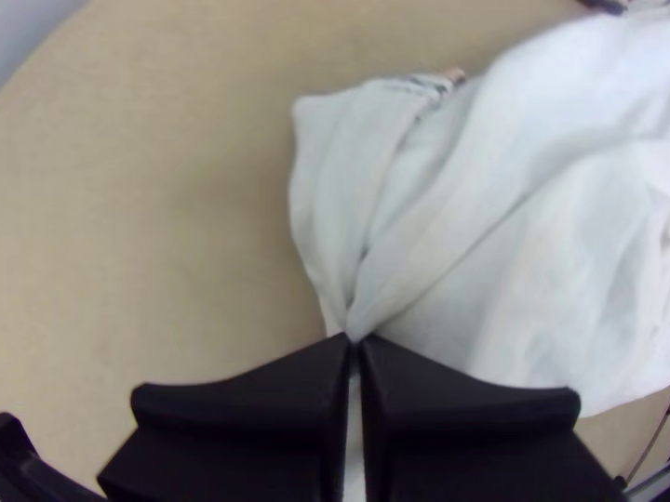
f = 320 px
### How far do you reckon the surface at x=387, y=53 is from the surface at x=197, y=104?
12.9 cm.

### Is the surface at x=123, y=157 more distant from the camera than 25 cm?
No.

### How far is the surface at x=132, y=61 from me, looking through this camera?
17.0 cm.

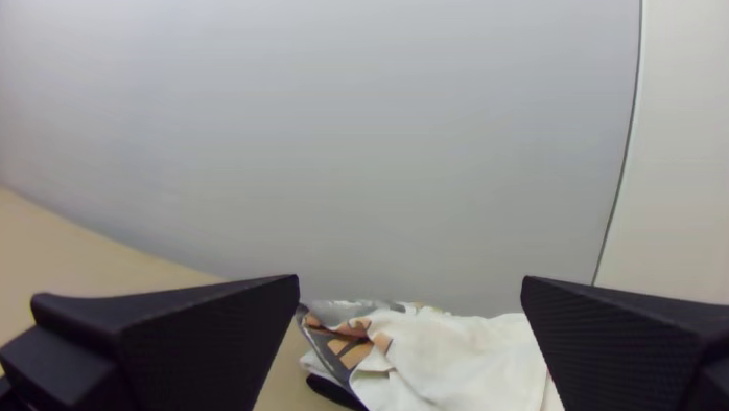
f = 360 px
### How far do you reckon the surface at x=678, y=12 is from the white side wall @ x=711, y=163?
37.0 cm.

### Is the white side wall @ x=711, y=163 more distant from the camera than 100 cm?
No.

### How far is the surface at x=642, y=170 from me, looking through this camera?
60.5 cm.

